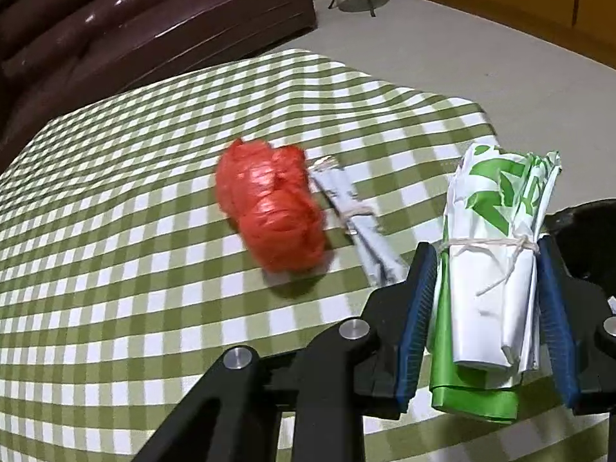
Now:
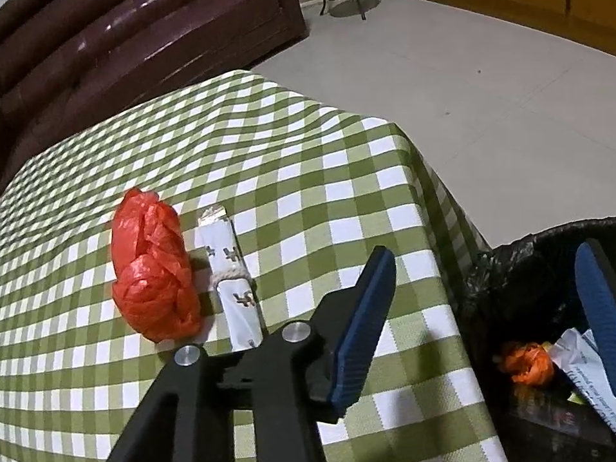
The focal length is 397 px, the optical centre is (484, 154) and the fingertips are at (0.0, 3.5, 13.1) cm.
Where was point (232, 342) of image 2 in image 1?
[366, 269]
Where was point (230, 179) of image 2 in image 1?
[329, 138]
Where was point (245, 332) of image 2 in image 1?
[380, 259]
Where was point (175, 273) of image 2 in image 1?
[311, 208]
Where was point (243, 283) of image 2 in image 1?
[373, 219]
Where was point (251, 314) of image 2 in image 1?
[384, 244]
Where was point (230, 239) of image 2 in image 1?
[349, 185]
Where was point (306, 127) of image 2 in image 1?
[389, 102]
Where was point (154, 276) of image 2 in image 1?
[293, 208]
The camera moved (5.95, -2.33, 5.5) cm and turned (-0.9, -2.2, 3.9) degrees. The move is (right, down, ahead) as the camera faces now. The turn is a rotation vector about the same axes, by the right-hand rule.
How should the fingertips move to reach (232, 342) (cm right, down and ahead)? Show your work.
In image 1: (366, 269)
Lens distortion: too large to triangulate
Depth by eye ≈ 11.8 cm
Right of the camera ≈ -9.8 cm
Down from the camera ≈ 7.3 cm
Offset = (right, down, depth) - fingertips = (-9.8, 7.3, 11.8) - (0.0, 3.5, 13.1) = (-9.8, 3.8, -1.3) cm
Between the fingers? no
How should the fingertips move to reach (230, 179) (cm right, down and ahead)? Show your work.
In image 1: (329, 138)
Lens distortion: too large to triangulate
Depth by eye ≈ 20.7 cm
Right of the camera ≈ -15.7 cm
Down from the camera ≈ 1.5 cm
Offset = (right, down, depth) - fingertips = (-15.7, 1.5, 20.7) - (0.0, 3.5, 13.1) = (-15.7, -2.0, 7.6) cm
Between the fingers? no
